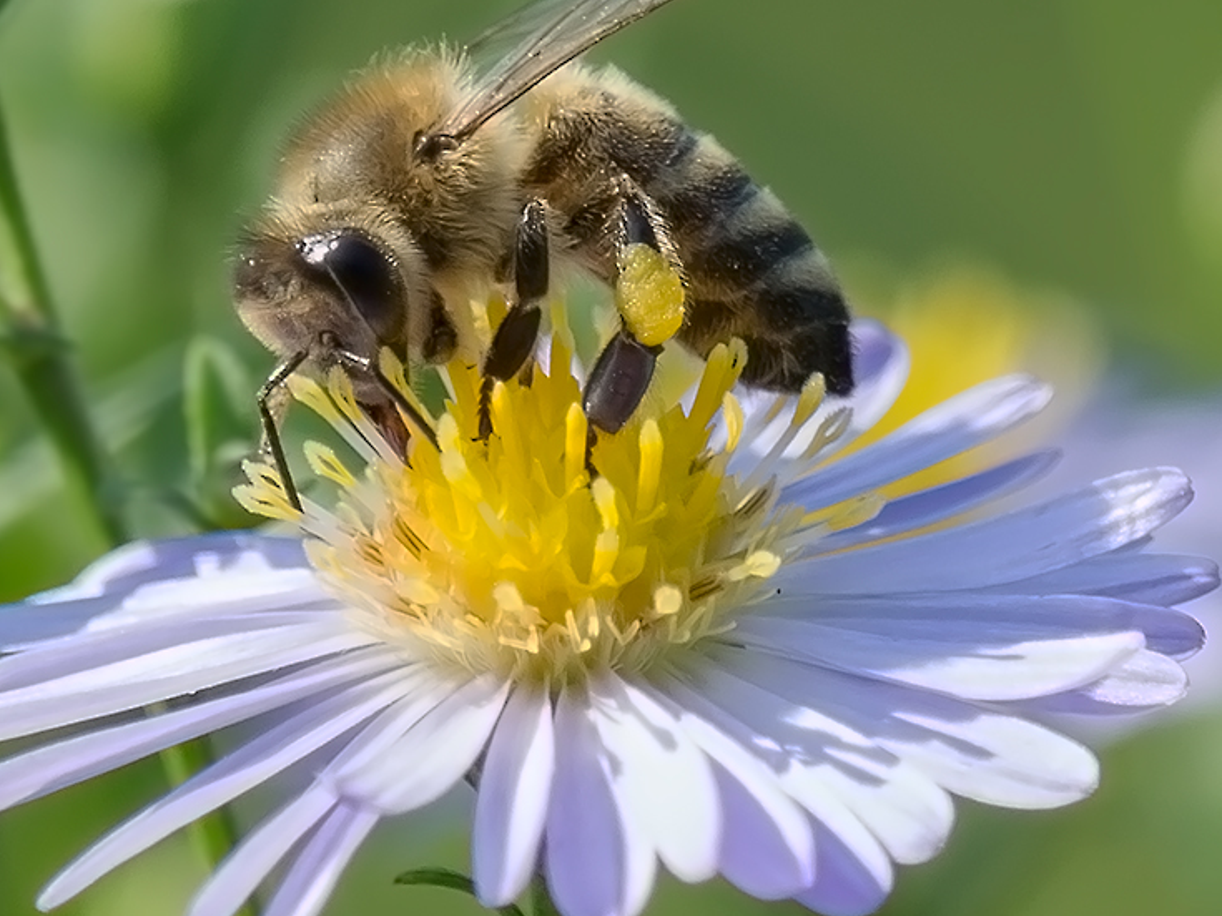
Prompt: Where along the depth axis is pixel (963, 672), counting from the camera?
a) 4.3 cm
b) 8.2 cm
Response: b

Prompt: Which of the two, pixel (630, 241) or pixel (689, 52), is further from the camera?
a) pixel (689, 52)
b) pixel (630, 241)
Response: a

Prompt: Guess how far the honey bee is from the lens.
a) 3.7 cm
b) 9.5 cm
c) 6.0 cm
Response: b

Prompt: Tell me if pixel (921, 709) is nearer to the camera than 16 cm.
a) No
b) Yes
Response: b

